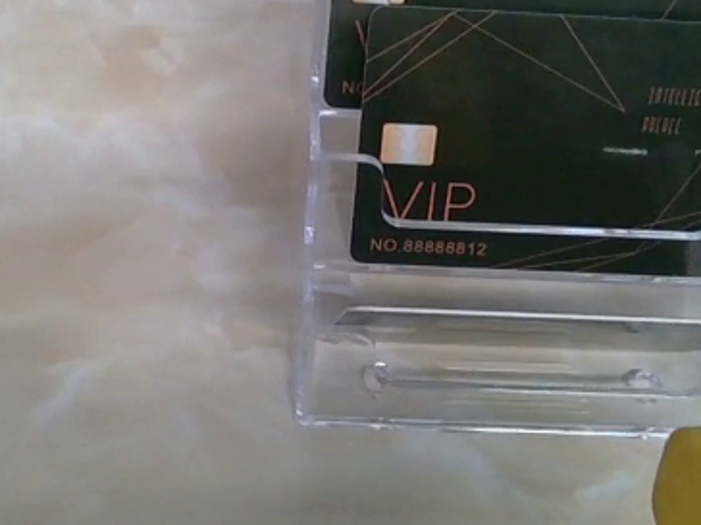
<question>Can you confirm the jaws are lined up with the flat black rectangular credit cards at pixel (576, 129) to within 2 cm?
1. Yes
2. No</question>
<answer>2</answer>
<question>What's the forward offset of the flat black rectangular credit cards at pixel (576, 129) from the fingertips along the tool axis?
1. 4.4 cm
2. 7.4 cm</question>
<answer>2</answer>
